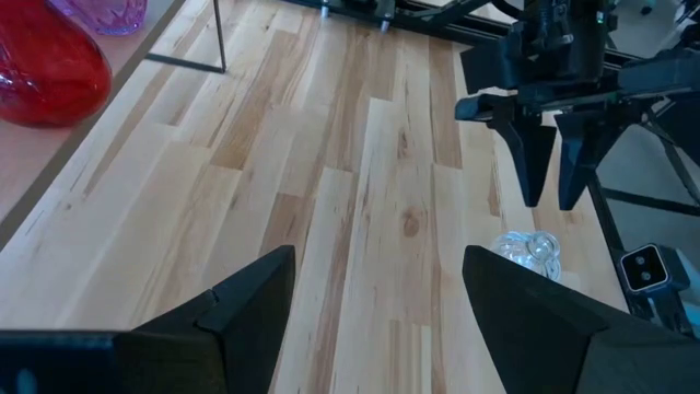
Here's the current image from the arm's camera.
Determine how far the end effector tips are from the red vase.
(A) 0.069 m
(B) 0.147 m
(C) 0.101 m
(D) 0.215 m
(D) 0.215 m
